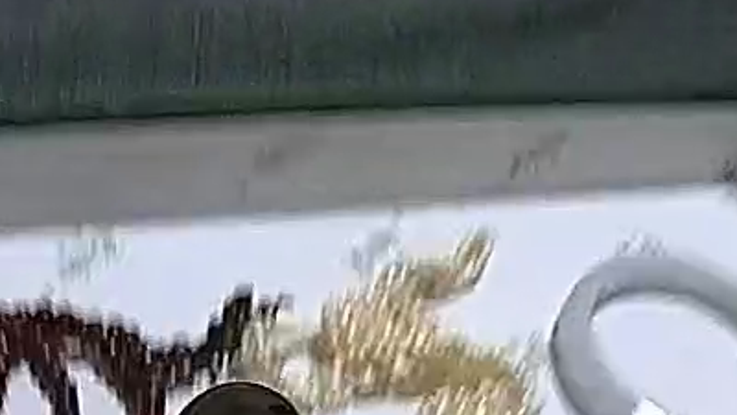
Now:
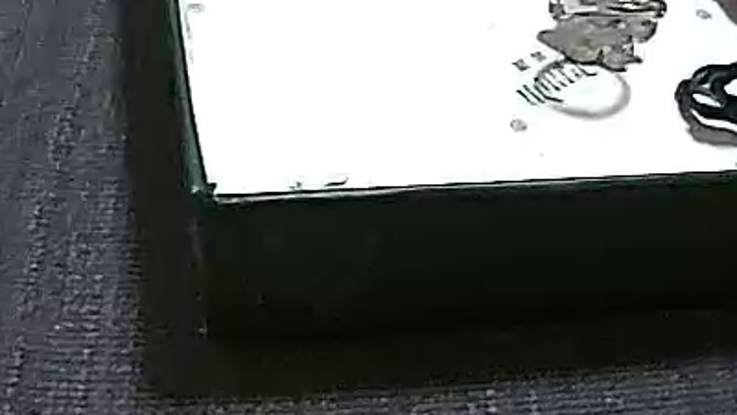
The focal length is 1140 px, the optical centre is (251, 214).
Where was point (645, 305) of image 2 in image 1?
out of view
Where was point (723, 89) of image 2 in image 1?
out of view
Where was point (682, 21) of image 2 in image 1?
out of view
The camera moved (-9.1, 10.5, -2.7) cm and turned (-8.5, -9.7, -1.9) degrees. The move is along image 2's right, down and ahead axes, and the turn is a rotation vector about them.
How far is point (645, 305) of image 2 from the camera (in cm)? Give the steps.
Same point in image 1: out of view, so can't triangulate
Depth ≈ 17.4 cm
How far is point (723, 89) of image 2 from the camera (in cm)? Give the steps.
Same point in image 1: out of view, so can't triangulate
Depth ≈ 20.2 cm
